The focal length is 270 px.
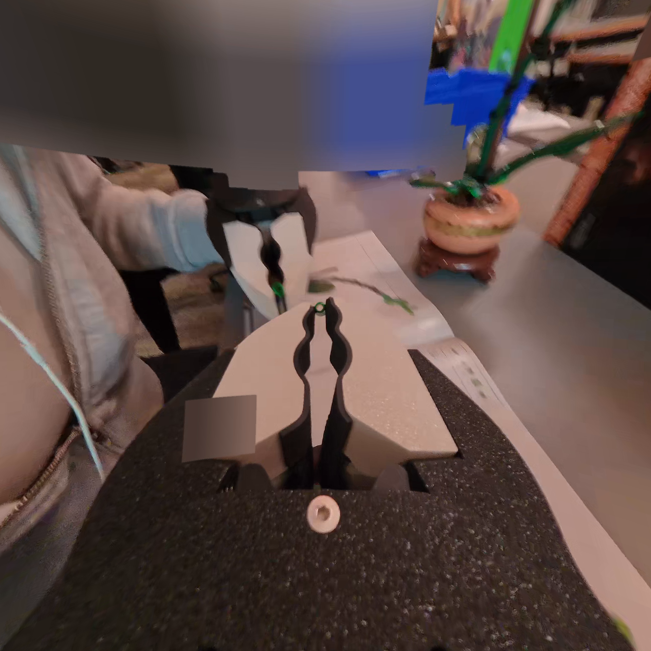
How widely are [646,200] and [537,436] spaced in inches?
8.36

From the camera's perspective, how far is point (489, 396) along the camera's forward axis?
0.195m

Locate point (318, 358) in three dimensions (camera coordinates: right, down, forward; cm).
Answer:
(-0.6, 2.8, 23.3)

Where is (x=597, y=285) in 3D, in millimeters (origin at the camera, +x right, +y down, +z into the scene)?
(254, -37, 255)

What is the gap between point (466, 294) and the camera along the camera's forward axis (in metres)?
0.267

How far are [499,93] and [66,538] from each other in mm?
747

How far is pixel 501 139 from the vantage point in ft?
1.762

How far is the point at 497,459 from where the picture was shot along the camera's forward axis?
0.203 feet

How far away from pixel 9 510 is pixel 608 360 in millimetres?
380

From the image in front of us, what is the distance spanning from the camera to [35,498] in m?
0.146

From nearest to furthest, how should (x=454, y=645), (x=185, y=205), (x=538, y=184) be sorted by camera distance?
(x=454, y=645) < (x=185, y=205) < (x=538, y=184)

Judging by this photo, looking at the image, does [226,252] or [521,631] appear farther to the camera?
[226,252]

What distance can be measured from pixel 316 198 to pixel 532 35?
0.321 meters

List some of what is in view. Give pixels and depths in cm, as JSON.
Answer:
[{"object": "tan round pot", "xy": [470, 222], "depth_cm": 23.1}]

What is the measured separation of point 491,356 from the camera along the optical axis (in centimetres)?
21.6

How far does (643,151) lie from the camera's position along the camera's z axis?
0.213 metres

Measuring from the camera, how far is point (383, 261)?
319 millimetres

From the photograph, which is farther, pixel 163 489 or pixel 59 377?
pixel 59 377
